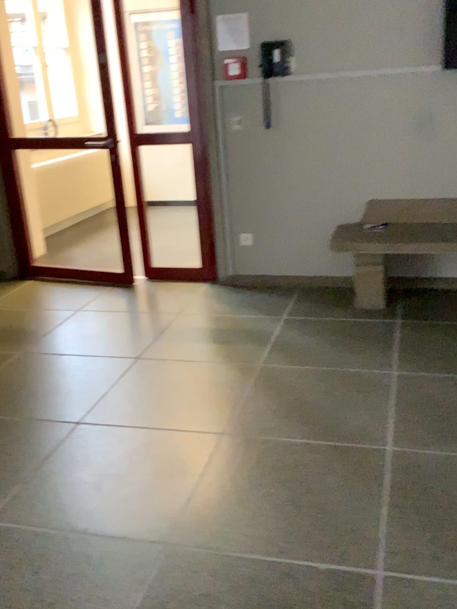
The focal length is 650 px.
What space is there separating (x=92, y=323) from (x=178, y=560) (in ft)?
7.36

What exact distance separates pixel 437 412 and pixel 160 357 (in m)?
1.50

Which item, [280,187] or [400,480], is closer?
[400,480]

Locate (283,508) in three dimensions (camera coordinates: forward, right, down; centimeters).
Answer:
(231, 19, 71)

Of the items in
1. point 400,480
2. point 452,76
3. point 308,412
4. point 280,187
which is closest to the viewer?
point 400,480

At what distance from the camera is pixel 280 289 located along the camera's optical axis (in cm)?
449

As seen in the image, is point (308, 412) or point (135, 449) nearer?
point (135, 449)

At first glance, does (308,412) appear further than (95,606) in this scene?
Yes

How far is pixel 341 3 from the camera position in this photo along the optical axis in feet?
12.7

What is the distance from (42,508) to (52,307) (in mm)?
2205

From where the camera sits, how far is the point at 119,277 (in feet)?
16.0

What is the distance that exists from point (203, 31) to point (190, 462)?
285cm

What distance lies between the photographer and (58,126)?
4868 millimetres

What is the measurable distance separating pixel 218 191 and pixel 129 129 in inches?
30.4

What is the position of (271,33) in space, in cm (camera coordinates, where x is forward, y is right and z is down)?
(407, 27, -173)

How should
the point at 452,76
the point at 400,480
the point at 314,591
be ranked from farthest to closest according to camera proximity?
the point at 452,76, the point at 400,480, the point at 314,591

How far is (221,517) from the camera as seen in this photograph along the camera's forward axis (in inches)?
90.4

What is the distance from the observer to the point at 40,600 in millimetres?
2011

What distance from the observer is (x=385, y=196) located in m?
4.21

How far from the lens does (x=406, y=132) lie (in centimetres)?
404

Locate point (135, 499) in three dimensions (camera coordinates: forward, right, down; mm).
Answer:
(2429, -338, 707)

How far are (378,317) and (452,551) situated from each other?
6.52ft

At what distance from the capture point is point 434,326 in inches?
146
